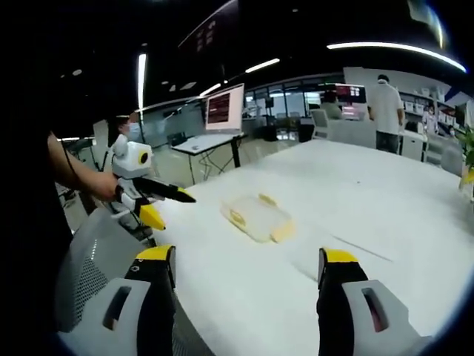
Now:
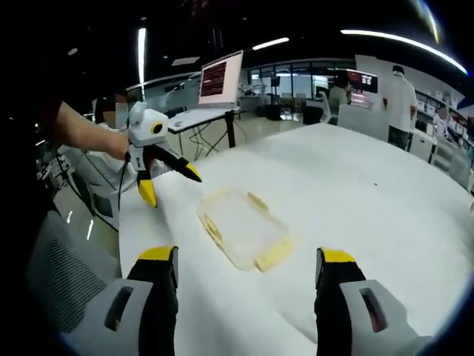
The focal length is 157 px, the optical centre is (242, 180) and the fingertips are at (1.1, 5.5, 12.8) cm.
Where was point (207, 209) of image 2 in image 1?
[231, 207]
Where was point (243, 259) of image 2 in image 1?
[261, 235]
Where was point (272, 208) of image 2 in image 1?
[278, 204]
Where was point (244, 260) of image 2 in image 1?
[262, 236]
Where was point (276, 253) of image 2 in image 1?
[285, 230]
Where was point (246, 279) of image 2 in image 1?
[265, 248]
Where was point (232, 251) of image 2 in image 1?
[253, 231]
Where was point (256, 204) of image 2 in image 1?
[266, 202]
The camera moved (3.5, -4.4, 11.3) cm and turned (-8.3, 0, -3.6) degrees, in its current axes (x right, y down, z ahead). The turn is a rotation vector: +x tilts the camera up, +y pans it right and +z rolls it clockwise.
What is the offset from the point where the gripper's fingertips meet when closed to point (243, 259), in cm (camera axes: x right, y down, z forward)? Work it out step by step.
In image 1: (261, 235)
Lens distortion: too large to triangulate
Depth ≈ 21.2 cm
Right of the camera ≈ 0.1 cm
Down from the camera ≈ 11.8 cm
Offset = (right, down, depth) - fingertips = (0.1, 11.8, 21.2) - (1.1, 5.5, 12.8) = (-1.0, 6.3, 8.4) cm
Between the fingers? no
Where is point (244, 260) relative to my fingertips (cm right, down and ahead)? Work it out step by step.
In image 1: (262, 236)
Lens distortion: too large to triangulate
Depth ≈ 21.1 cm
Right of the camera ≈ 0.3 cm
Down from the camera ≈ 11.8 cm
Offset = (right, down, depth) - fingertips = (0.3, 11.8, 21.1) - (1.1, 5.5, 12.8) = (-0.8, 6.3, 8.3) cm
Between the fingers? no
